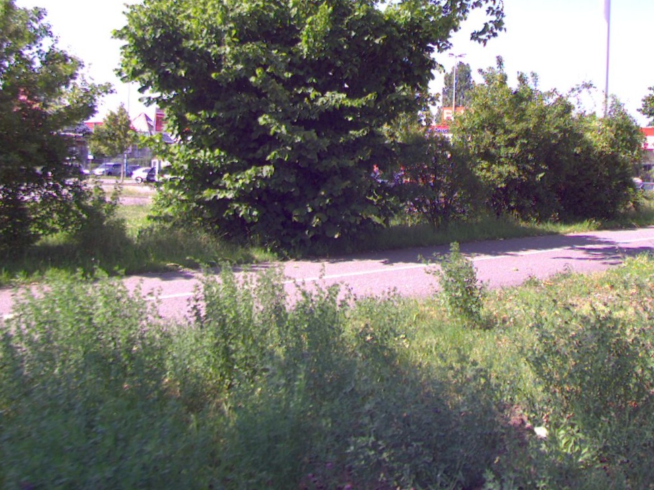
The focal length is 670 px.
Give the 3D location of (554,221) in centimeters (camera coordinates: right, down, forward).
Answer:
(582, -60, 1694)

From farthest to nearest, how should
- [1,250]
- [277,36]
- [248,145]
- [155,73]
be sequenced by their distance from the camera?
1. [277,36]
2. [248,145]
3. [155,73]
4. [1,250]

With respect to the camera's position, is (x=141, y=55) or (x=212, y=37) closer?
(x=212, y=37)

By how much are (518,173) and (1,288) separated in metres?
12.2

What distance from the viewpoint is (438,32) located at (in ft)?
35.6

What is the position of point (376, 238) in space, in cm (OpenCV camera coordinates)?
(92, -13, 1238)

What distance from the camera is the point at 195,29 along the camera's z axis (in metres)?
10.2

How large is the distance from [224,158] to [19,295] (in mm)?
4056

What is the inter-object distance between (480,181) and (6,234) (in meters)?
11.3

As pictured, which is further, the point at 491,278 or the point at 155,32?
the point at 155,32

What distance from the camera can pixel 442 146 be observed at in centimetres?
1568

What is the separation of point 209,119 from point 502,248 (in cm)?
579

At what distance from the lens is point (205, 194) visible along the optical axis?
1062cm

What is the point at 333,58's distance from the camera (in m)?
10.9

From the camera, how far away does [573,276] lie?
852 centimetres

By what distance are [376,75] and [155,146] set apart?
4.24 metres

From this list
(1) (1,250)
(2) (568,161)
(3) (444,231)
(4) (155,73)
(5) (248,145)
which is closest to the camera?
(1) (1,250)

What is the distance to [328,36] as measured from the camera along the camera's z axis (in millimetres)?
11029

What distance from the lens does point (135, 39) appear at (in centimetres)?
1000

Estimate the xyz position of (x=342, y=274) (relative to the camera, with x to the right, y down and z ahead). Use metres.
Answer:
(0.22, 0.37, 9.21)

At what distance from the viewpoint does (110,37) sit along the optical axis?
10.3 m

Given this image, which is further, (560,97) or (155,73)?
(560,97)

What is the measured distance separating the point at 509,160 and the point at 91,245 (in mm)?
10421
